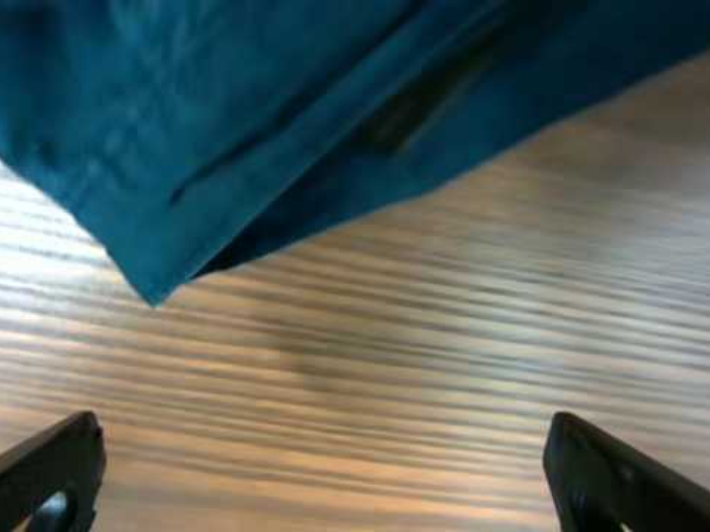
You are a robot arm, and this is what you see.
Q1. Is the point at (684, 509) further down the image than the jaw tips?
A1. yes

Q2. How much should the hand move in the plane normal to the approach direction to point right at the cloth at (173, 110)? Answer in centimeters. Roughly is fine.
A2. left 4; up 5

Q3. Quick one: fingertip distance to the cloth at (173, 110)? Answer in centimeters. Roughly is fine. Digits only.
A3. 8

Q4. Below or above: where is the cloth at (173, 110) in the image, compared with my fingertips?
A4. above

